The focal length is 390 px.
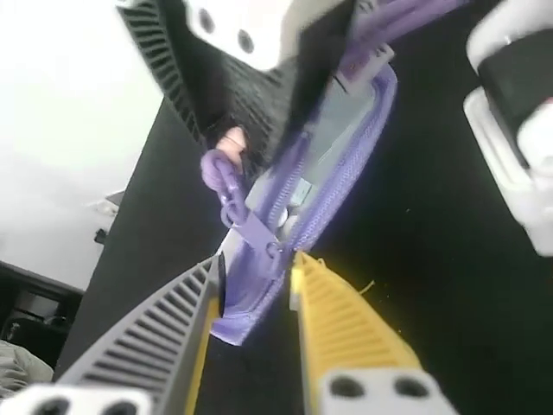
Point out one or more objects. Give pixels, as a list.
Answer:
- slider (257, 234)

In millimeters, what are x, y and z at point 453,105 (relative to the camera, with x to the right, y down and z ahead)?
(127, -66, 269)

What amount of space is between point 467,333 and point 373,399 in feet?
0.546

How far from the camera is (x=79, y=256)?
1789mm

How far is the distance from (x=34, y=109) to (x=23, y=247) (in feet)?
2.712

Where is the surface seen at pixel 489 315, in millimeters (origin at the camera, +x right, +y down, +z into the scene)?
(117, 59, 207)

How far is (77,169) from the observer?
1.345 meters

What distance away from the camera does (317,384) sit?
77 millimetres

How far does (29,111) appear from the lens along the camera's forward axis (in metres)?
1.092

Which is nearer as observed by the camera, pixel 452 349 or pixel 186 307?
pixel 186 307

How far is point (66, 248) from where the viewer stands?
174.0 centimetres

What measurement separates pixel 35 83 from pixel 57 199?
2.114 feet

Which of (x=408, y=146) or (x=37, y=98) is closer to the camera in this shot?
(x=408, y=146)

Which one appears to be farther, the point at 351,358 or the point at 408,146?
the point at 408,146

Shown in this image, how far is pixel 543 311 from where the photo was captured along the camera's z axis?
194 mm

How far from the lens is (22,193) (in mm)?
1480

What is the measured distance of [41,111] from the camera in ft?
3.571

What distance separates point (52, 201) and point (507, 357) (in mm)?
1644
